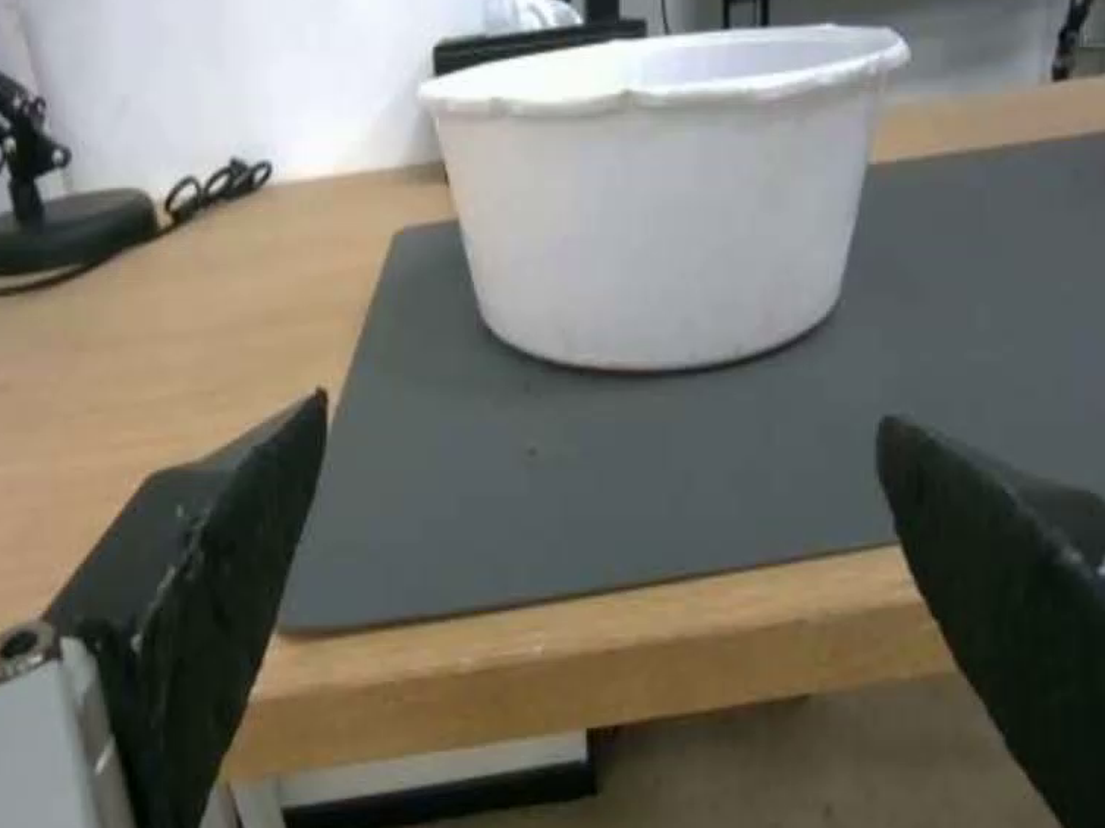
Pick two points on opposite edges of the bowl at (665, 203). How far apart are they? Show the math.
Actual size ≈ 18.8 cm
Edges: (459, 223), (863, 184)
Apparent size = sqrt((863 - 459)^2 + (223 - 184)^2) = 406 px
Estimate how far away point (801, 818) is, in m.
1.093
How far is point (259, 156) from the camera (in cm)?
80.1
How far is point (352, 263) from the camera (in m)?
0.533
